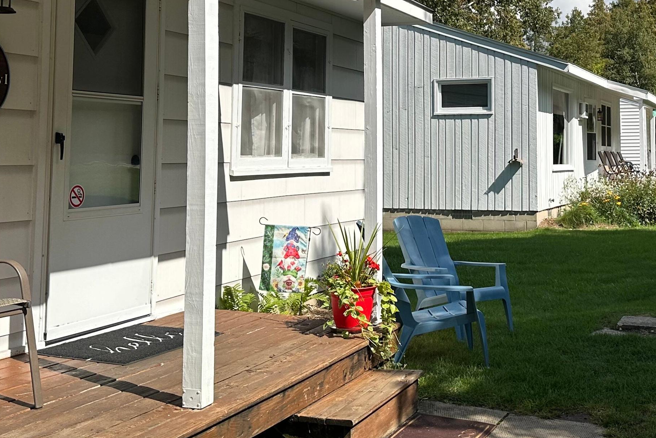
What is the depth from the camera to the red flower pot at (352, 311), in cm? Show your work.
Edge pixels: (330, 304), (378, 304)
Actual size across the line of sight ≈ 27.9 cm
Apparent size = 378 - 330 = 48 px
Focal length ≈ 810 px
Depth = focal length × actual size / apparent size = 810 × 27.9 / 48 = 470.8 cm
